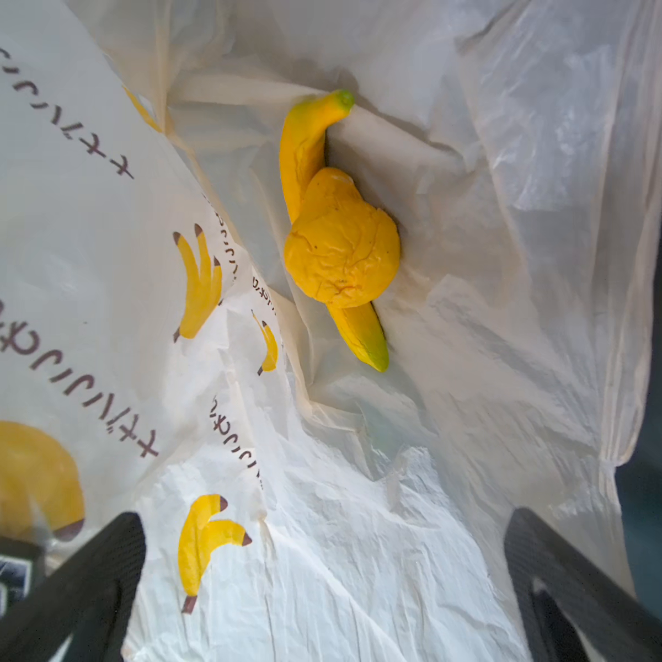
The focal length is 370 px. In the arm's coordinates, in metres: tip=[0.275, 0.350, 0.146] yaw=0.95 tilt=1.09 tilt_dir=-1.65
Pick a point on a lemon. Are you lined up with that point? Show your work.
Lemon: at (342, 252)
Going straight down, the gripper lands at: (603, 318)
Offset right in the picture ~ -0.106 m
Offset up in the picture ~ -0.040 m (measured parallel to the ground, though from here the point appears above the landing spot)
Picture right, in the arm's axes = (cos(yaw), sin(yaw)) = (cos(0.95), sin(0.95)) = (0.582, 0.813)
Picture up, in the arm's axes = (-sin(yaw), cos(yaw)) = (-0.813, 0.582)
Move = offset right * picture right + offset up * picture up = -0.106 * (0.582, 0.813) + (-0.040) * (-0.813, 0.582) = (-0.029, -0.109) m
Target = tip + move = (0.275, 0.350) + (-0.029, -0.109) = (0.246, 0.241) m
Distance to move = sqrt((-0.029)**2 + (-0.109)**2) = 0.113 m
Lined up (within 0.02 m)? 0.113 >= 0.02, so no
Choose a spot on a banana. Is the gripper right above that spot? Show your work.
Banana: at (302, 149)
Going straight down, the gripper lands at: (603, 318)
Offset right in the picture ~ -0.176 m
Offset up in the picture ~ -0.024 m (measured parallel to the ground, though from here the point appears above the landing spot)
Picture right, in the arm's axes = (cos(yaw), sin(yaw)) = (cos(0.95), sin(0.95)) = (0.582, 0.813)
Picture up, in the arm's axes = (-sin(yaw), cos(yaw)) = (-0.813, 0.582)
Move = offset right * picture right + offset up * picture up = -0.176 * (0.582, 0.813) + (-0.024) * (-0.813, 0.582) = (-0.083, -0.157) m
Target = tip + move = (0.275, 0.350) + (-0.083, -0.157) = (0.192, 0.193) m
Distance to move = sqrt((-0.083)**2 + (-0.157)**2) = 0.178 m
Lined up (within 0.02 m)? 0.178 >= 0.02, so no
